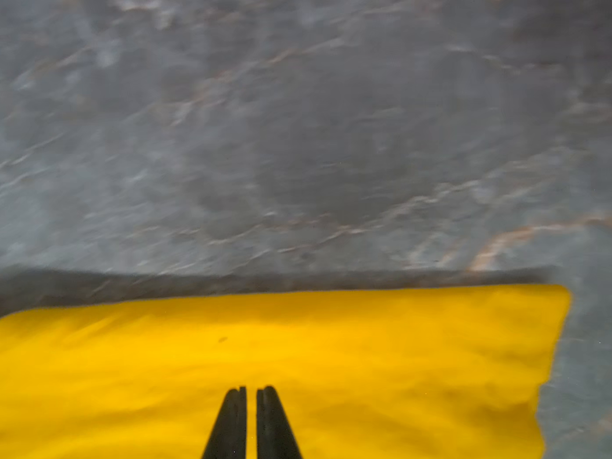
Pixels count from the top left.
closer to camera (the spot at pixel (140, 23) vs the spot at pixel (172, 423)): the spot at pixel (140, 23)
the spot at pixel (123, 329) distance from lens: 11 centimeters
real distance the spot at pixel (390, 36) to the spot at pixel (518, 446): 18 centimeters
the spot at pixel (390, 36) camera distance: 12 centimeters
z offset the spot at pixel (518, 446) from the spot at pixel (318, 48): 4 centimeters
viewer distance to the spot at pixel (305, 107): 12 centimeters
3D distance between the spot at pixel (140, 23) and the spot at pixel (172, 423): 15 centimeters
